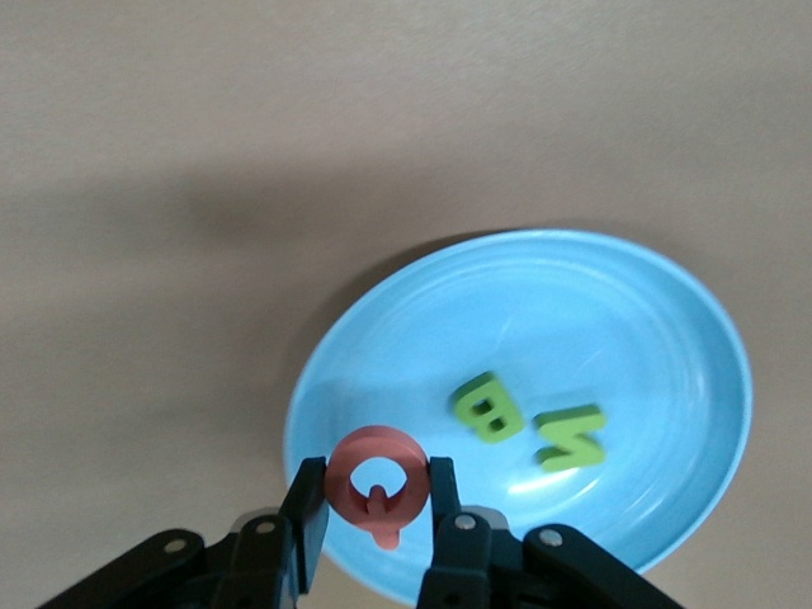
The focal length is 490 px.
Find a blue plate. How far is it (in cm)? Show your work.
Position in the image: (579, 317)
Edge pixels: (333, 327), (747, 435)
Apparent size = √((747 - 333)² + (435 - 327)²) = 428 px
Actual size ≈ 18.0 cm
Depth = focal length · actual size / apparent size = 490 · 18.0 / 428 = 20.6 cm
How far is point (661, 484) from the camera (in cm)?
23.5
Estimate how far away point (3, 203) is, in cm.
18.2
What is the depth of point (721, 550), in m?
0.268
